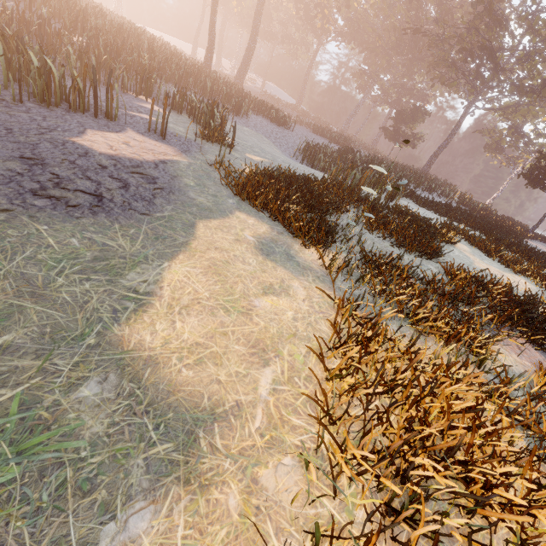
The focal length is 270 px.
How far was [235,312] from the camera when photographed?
3176 millimetres

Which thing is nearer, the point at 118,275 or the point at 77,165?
the point at 118,275

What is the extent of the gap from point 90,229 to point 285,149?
1774 centimetres

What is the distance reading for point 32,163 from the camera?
4285mm

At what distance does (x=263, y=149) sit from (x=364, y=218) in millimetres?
7024

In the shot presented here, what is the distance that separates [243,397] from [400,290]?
3810mm

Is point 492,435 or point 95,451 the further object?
point 492,435

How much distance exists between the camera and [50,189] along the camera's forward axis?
387 centimetres

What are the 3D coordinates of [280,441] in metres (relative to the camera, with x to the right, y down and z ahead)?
(0.06, 1.33, 2.16)

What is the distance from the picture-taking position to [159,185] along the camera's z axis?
5289mm

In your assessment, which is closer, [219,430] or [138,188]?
[219,430]

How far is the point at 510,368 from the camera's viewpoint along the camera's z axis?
15.3 feet

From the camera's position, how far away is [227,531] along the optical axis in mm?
1619

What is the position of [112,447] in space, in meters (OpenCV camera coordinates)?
(-1.03, 1.12, 1.75)

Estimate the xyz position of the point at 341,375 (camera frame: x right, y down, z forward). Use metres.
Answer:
(0.66, 0.99, 2.62)

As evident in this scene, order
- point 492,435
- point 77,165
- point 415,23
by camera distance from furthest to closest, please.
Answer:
point 415,23, point 77,165, point 492,435

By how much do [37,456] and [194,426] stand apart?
0.90 m

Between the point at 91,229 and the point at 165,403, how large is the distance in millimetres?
2538

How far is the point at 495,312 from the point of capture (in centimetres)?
620

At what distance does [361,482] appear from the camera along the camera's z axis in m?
1.95

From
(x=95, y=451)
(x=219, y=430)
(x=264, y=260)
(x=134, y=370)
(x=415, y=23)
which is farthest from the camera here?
(x=415, y=23)

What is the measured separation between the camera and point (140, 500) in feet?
5.24

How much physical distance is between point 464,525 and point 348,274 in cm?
340
